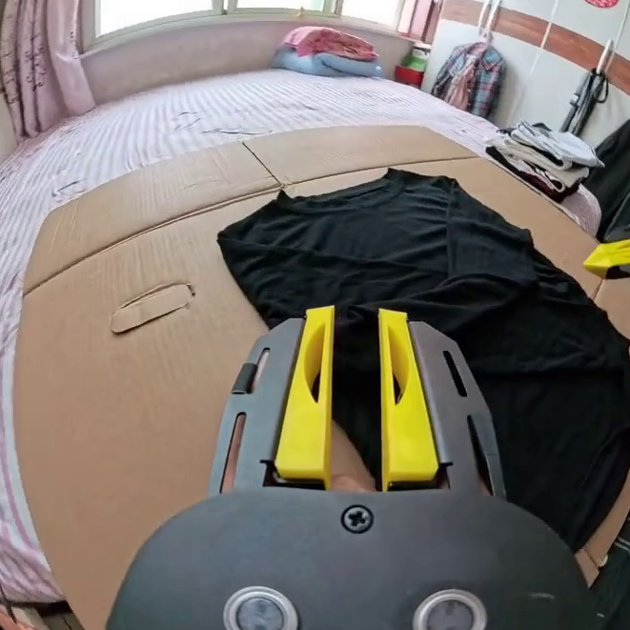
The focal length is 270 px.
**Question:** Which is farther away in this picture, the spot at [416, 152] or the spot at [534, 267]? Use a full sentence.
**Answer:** Between the spot at [416, 152] and the spot at [534, 267], the more distant from the lens is the spot at [416, 152].

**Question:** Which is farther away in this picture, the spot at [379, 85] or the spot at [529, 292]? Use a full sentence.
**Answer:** Between the spot at [379, 85] and the spot at [529, 292], the more distant from the lens is the spot at [379, 85].

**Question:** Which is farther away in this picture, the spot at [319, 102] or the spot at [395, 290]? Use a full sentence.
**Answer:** Between the spot at [319, 102] and the spot at [395, 290], the more distant from the lens is the spot at [319, 102].

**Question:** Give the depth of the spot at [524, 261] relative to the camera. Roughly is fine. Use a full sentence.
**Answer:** The spot at [524, 261] appears at a camera distance of 365 mm.

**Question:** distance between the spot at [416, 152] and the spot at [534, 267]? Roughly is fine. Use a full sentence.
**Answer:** In the real scene, the spot at [416, 152] and the spot at [534, 267] are separated by 453 mm, point to point.

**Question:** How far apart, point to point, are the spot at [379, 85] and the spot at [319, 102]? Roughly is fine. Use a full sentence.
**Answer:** The distance separating the spot at [379, 85] and the spot at [319, 102] is roughly 820 mm.

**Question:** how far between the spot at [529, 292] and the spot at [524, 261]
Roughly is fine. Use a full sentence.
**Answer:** Measured point to point, the spot at [529, 292] and the spot at [524, 261] are 81 mm apart.

